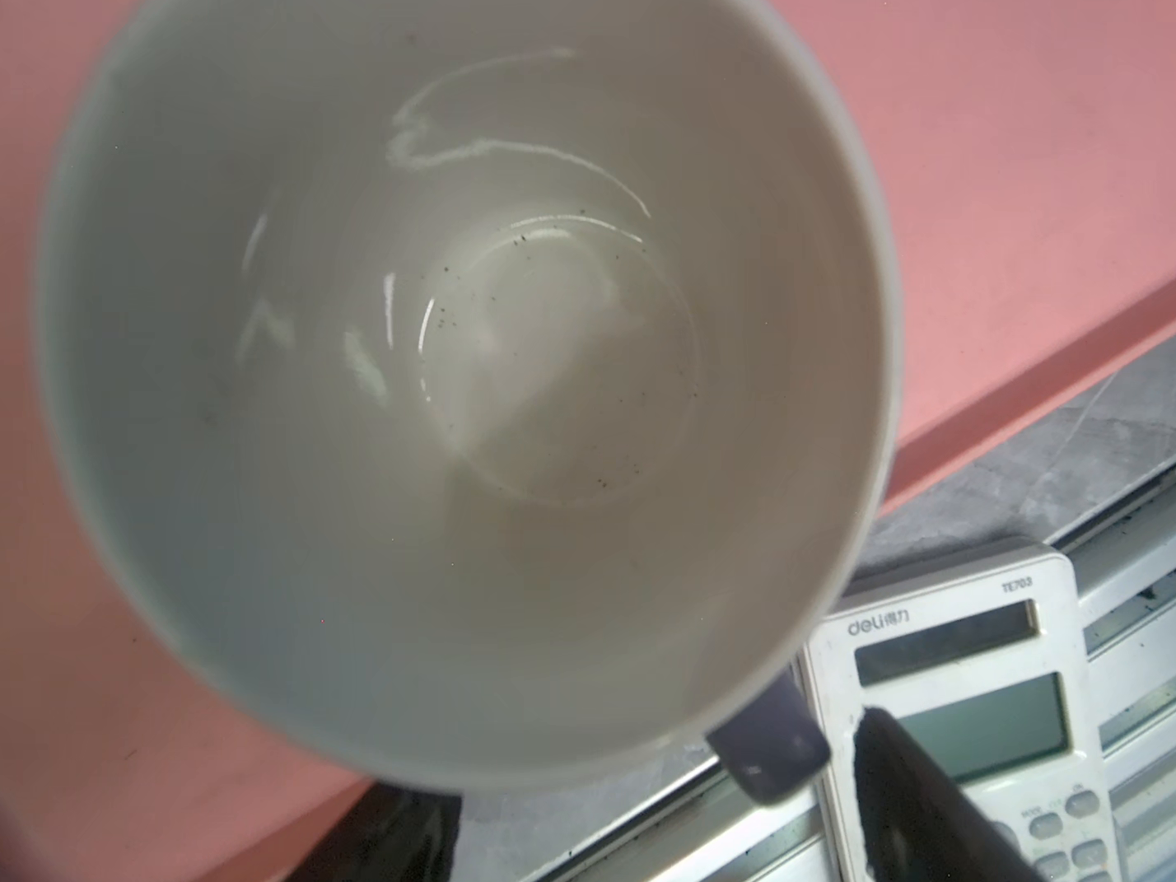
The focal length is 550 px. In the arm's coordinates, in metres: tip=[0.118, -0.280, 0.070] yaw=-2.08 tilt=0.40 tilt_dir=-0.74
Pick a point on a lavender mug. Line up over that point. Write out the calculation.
Lavender mug: pixel (456, 353)
Going straight down, the gripper lands at: (635, 610)
Gap right in the picture ≈ -0.042 m
Gap up in the picture ≈ 0.065 m
Picture right, in the arm's axes = (cos(yaw), sin(yaw)) = (cos(-2.08), sin(-2.08)) = (-0.487, -0.873)
Picture up, in the arm's axes = (-sin(yaw), cos(yaw)) = (0.873, -0.487)
Move = gap right × picture right + gap up × picture up = -0.042 × (-0.487, -0.873) + 0.065 × (0.873, -0.487) = (0.077, 0.005) m
Goal = tip + move = (0.118, -0.280) + (0.077, 0.005) = (0.195, -0.275) m
Distance to move = √(0.077² + 0.005²) = 0.077 m
Lined up already (within 0.02 m)? 0.077 ≥ 0.02, so no
